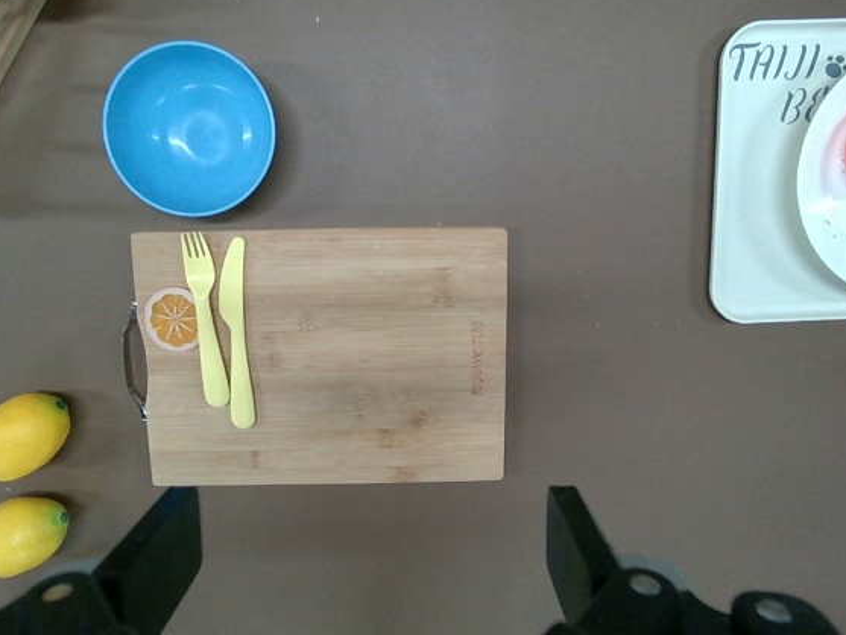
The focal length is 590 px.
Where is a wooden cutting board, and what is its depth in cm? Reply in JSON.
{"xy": [374, 324], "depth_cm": 52.6}
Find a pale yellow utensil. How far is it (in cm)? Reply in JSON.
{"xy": [199, 266], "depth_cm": 51.1}
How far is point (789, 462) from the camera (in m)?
0.567
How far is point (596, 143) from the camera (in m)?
0.519
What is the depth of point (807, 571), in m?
0.585
